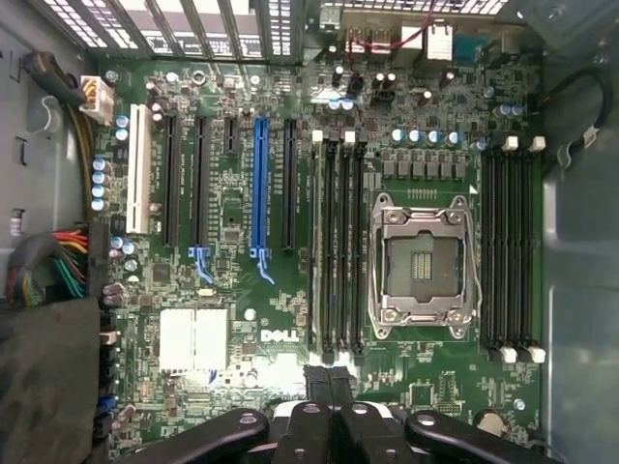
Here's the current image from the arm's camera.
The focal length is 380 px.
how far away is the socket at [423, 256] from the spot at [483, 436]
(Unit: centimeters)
About 19 centimeters
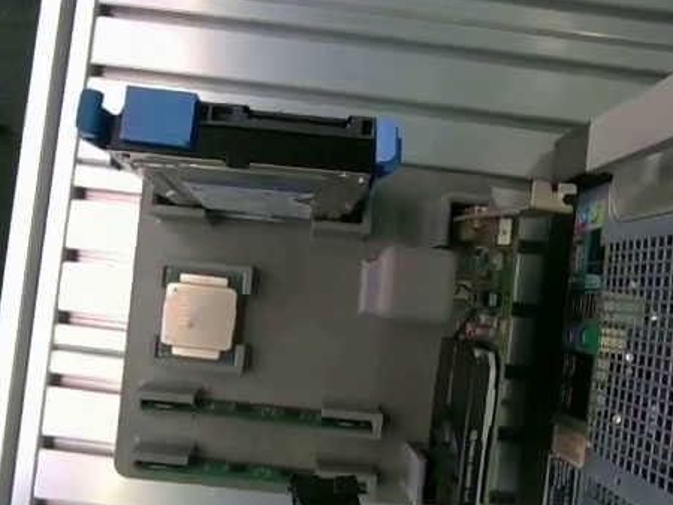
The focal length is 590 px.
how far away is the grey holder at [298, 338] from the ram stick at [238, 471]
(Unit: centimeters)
About 9 centimeters
